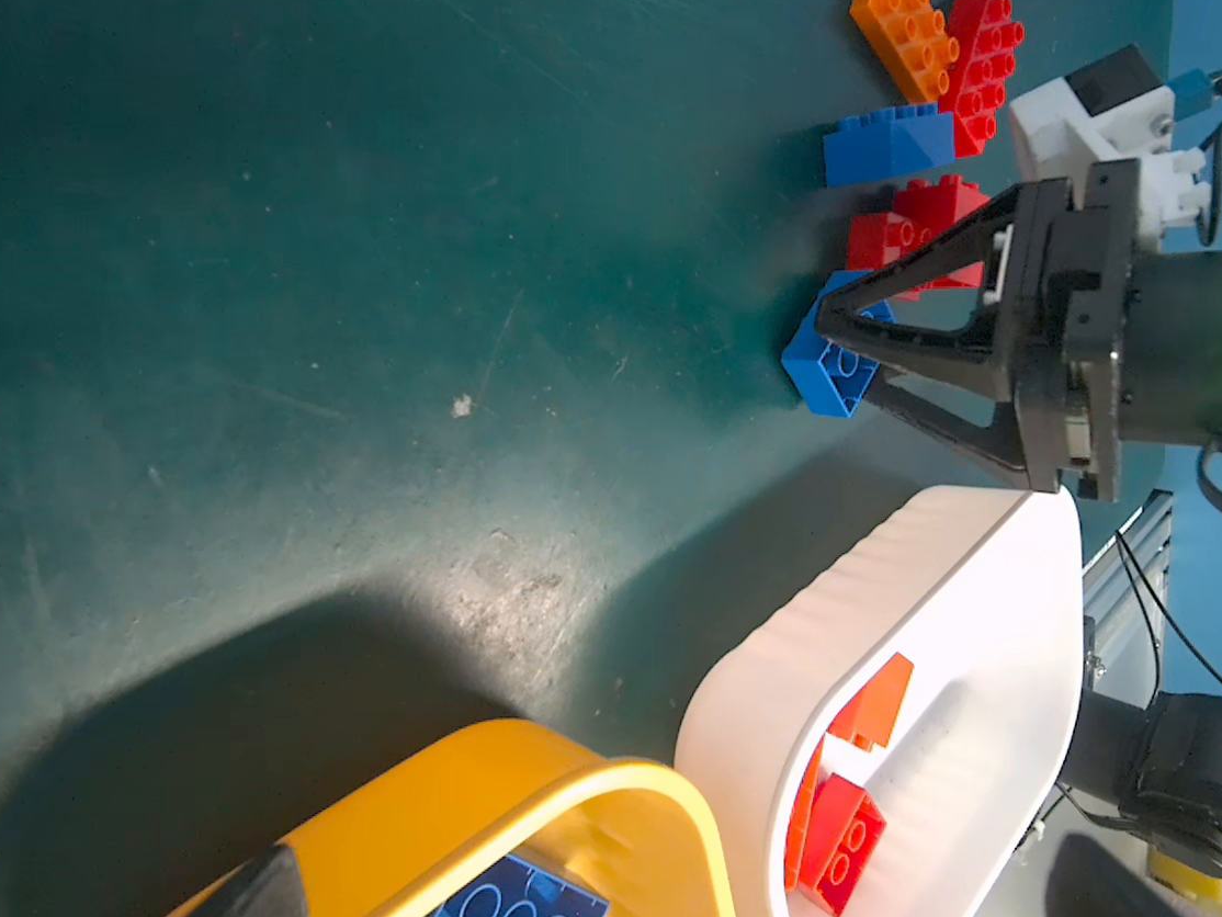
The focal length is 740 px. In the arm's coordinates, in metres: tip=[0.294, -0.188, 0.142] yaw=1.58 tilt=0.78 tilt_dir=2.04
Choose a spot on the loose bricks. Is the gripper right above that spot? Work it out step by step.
Loose bricks: pixel (898, 145)
Where the gripper would land: (328, 591)
Error right in the image ≈ 0.204 m
Error up in the image ≈ 0.125 m
Image right, in the arm's axes = (cos(yaw), sin(yaw)) = (cos(1.58), sin(1.58)) = (-0.009, 1.000)
Image up, in the arm's axes = (-sin(yaw), cos(yaw)) = (-1.000, -0.009)
Move = error right × image right + error up × image up = 0.204 × (-0.009, 1.000) + 0.125 × (-1.000, -0.009) = (-0.127, 0.203) m
Goal = tip + move = (0.294, -0.188) + (-0.127, 0.203) = (0.167, 0.015) m
Length of the move = √((-0.127)² + 0.203²) = 0.239 m
Lined up (within 0.02 m)? 0.239 ≥ 0.02, so no
